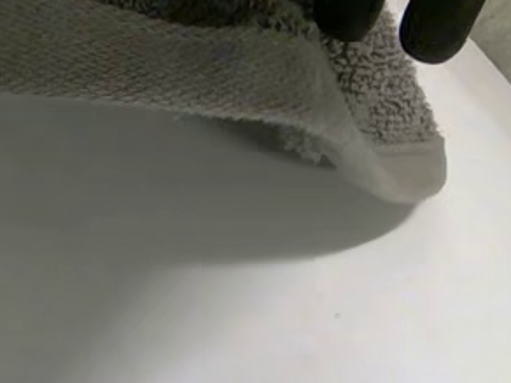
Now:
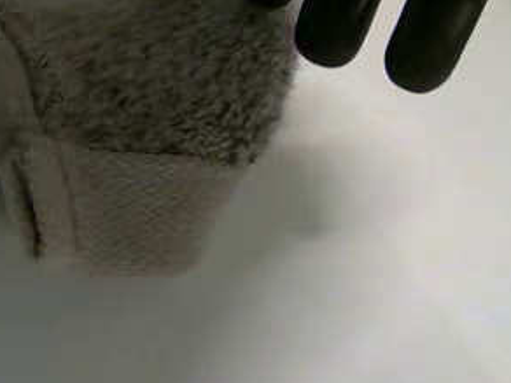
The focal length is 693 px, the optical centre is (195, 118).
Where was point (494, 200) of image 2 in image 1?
out of view
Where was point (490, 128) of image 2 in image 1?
[444, 271]
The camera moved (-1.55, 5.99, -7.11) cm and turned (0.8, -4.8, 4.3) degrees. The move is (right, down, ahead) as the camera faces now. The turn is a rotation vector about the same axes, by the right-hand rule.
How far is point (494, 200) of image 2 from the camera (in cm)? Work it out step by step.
In image 1: out of view, so can't triangulate
Depth by eye ~ 32.5 cm
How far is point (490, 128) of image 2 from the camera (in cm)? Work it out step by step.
In image 1: (444, 271)
Lens distortion: small
With the camera's turn undone = (444, 271) rotated by (-0.8, 4.8, -4.3) degrees = (524, 265)
Disparity in y = 265 - 128 = 137 px
Pixels from centre = 265 - 118 = 147 px
Depth = (focal length * move down - pixels from centre * move ahead) / disparity = (693 * 5.99 - 147 * (-7.11)) / 137 = (4151.07 - (-1045.17)) / 137 = 5196.24 / 137 = 37.9 cm
